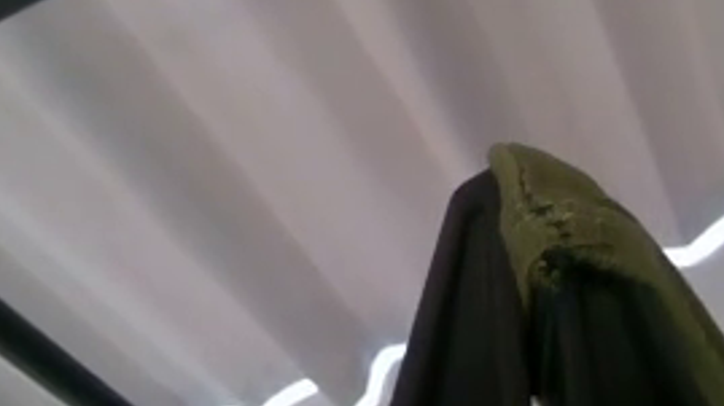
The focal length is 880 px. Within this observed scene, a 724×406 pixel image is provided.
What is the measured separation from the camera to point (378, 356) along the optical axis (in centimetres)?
157.4

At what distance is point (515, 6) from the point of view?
1.093 metres

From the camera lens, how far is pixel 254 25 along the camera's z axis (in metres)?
1.080

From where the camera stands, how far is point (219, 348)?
4.922 ft

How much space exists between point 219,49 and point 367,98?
0.202 metres

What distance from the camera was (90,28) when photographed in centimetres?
106.5

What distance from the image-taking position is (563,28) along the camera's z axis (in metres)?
1.117

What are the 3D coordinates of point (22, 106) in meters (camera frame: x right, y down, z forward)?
(-0.409, -0.117, 1.108)

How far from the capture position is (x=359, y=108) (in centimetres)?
118.2

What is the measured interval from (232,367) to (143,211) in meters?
0.431

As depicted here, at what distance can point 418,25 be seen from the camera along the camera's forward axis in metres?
1.095

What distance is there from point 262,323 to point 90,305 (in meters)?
0.278

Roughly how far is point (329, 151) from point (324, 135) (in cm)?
3.1

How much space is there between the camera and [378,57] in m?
1.128

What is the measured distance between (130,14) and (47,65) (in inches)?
4.78

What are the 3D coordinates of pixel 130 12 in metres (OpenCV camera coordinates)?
(-0.268, -0.224, 1.058)

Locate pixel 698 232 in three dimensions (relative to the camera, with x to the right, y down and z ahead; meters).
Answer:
(0.561, 0.050, 1.406)

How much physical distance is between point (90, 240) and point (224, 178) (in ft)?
0.730
